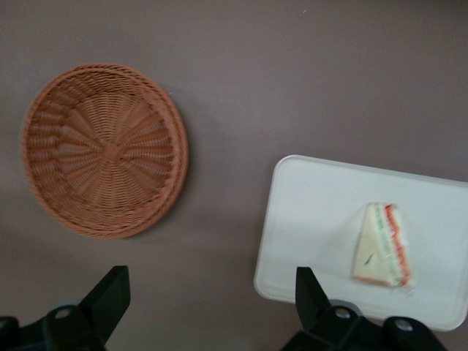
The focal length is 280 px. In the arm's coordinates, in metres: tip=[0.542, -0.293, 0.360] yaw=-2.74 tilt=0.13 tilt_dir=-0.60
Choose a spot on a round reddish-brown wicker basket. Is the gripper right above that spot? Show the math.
Round reddish-brown wicker basket: at (104, 153)
Going straight down, the gripper lands at: (242, 197)
Error right in the image ≈ -0.248 m
Error up in the image ≈ 0.082 m
Image right, in the arm's axes = (cos(yaw), sin(yaw)) = (cos(-2.74), sin(-2.74)) = (-0.920, -0.391)
Image up, in the arm's axes = (-sin(yaw), cos(yaw)) = (0.391, -0.920)
Move = error right × image right + error up × image up = -0.248 × (-0.920, -0.391) + 0.082 × (0.391, -0.920) = (0.260, 0.022) m
Goal = tip + move = (0.542, -0.293) + (0.260, 0.022) = (0.802, -0.271) m
Length of the move = √(0.260² + 0.022²) = 0.261 m
Lined up (within 0.02 m)? 0.261 ≥ 0.02, so no
